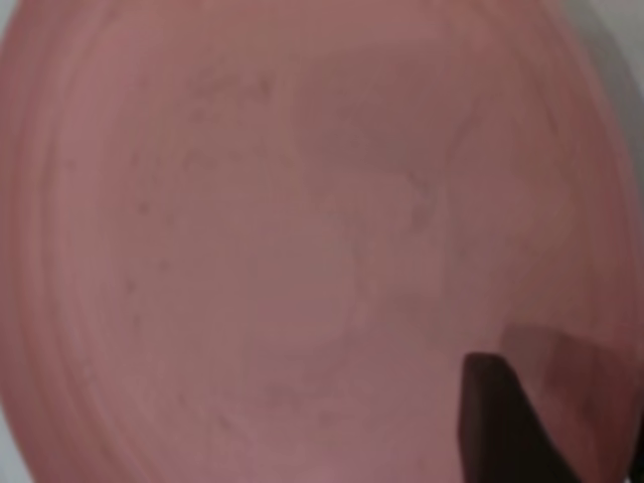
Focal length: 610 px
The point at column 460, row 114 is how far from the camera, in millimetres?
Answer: About 128 millimetres.
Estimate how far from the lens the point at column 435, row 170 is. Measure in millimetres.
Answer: Depth: 132 millimetres.
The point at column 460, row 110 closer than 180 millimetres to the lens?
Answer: yes
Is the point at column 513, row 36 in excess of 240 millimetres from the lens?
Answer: no
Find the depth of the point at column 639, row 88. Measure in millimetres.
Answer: Maybe 117 millimetres.
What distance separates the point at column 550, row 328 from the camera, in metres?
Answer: 0.123 metres from the camera.
